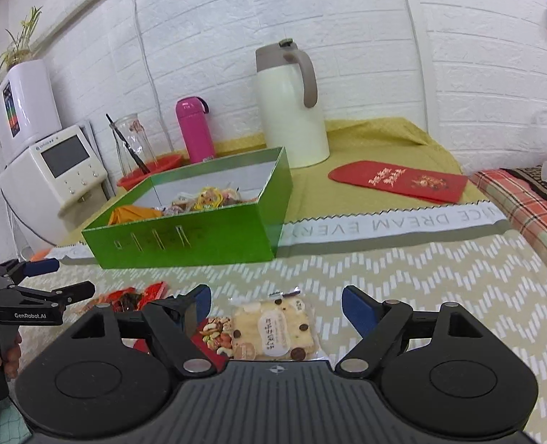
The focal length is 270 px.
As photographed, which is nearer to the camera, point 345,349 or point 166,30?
point 345,349

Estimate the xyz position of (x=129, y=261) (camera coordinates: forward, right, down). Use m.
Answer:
(0.325, -0.197, 0.053)

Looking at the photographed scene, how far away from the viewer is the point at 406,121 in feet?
1.76

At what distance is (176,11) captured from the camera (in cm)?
49.1

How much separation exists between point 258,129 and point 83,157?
1.872 ft

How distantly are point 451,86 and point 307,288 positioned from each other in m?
0.59

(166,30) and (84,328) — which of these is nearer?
(84,328)

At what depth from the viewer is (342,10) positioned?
0.44 meters

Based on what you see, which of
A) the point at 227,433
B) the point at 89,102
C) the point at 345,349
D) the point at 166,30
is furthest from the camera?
the point at 89,102

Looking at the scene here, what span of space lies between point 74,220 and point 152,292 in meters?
0.64

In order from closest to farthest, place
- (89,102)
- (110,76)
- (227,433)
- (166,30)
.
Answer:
1. (227,433)
2. (166,30)
3. (110,76)
4. (89,102)

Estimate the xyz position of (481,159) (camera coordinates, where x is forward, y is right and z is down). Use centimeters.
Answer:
(53.7, 55.1, -16.7)

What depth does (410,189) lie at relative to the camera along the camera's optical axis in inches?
13.53

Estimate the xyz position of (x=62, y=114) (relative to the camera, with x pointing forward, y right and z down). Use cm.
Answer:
(68.8, -77.2, -39.3)

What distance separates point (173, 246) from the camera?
29.3 cm

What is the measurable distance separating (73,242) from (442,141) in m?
0.91

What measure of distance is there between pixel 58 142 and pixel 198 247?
2.326 feet

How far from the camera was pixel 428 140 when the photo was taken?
53.3 cm

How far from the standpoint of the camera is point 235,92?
59.4 centimetres

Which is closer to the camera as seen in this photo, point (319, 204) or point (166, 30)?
point (319, 204)

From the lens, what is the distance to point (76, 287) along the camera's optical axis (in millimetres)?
213

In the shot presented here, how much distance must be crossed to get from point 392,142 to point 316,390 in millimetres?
595

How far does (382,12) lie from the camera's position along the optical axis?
42.4 cm
